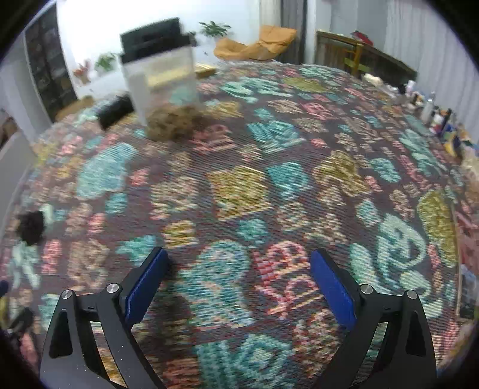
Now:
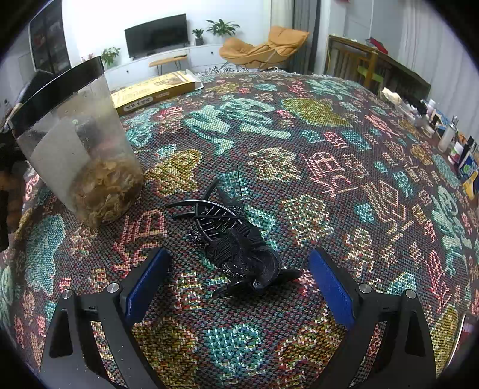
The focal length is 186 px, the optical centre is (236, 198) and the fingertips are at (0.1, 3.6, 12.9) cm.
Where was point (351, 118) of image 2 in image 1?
[332, 88]
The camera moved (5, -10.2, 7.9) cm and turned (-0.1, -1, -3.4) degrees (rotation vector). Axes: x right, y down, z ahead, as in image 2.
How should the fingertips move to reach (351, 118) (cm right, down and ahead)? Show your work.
In image 1: (332, 88)
Lens distortion: too large to triangulate
Estimated depth ≈ 23.6 cm
Right of the camera ≈ 18.4 cm
Down from the camera ≈ -12.9 cm
Offset = (right, down, depth) - fingertips = (18.4, -12.9, 23.6) - (0.1, 3.6, 12.9) = (18.3, -16.5, 10.7) cm
Between the fingers? no
